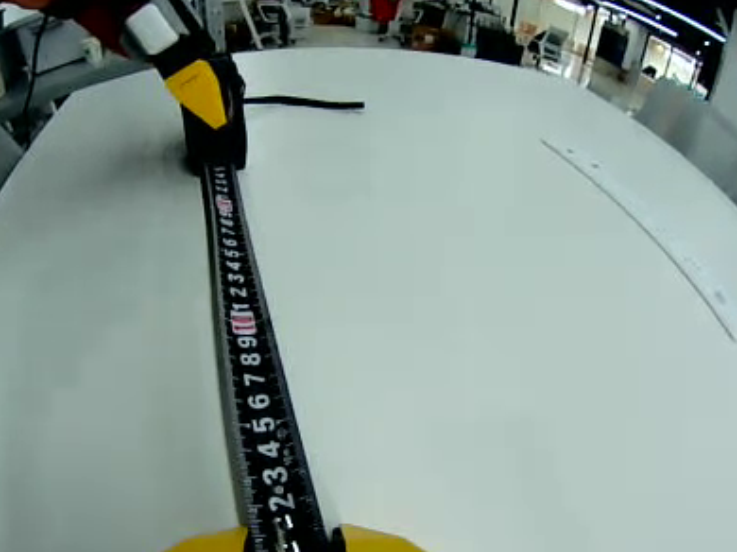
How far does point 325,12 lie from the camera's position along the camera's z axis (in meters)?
4.82

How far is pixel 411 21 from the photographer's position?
437.7 cm

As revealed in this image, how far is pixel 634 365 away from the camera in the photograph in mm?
196

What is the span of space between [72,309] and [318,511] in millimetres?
166

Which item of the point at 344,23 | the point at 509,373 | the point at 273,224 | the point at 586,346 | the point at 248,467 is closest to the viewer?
the point at 248,467

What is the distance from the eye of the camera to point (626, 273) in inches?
10.32

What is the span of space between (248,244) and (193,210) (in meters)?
0.06

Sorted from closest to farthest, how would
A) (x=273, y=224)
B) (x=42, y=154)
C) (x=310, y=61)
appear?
(x=273, y=224)
(x=42, y=154)
(x=310, y=61)

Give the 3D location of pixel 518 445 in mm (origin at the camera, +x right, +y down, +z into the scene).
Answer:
(67, 69, 152)

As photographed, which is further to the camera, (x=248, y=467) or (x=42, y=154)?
(x=42, y=154)

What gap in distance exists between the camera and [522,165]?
357 mm

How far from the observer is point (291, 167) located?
290 millimetres

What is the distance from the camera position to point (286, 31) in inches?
150.50

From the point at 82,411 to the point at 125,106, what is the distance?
425 mm

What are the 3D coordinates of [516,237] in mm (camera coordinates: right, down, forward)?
(102, -29, 262)

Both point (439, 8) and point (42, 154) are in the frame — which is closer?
point (42, 154)

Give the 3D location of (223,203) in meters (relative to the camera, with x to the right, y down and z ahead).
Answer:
(-0.086, -0.047, 0.232)

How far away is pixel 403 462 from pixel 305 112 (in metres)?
0.34

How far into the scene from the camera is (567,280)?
239 mm

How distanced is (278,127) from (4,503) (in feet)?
1.14

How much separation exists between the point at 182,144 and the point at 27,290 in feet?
0.62

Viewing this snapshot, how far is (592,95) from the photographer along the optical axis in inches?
32.32

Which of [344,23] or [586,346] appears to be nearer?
[586,346]
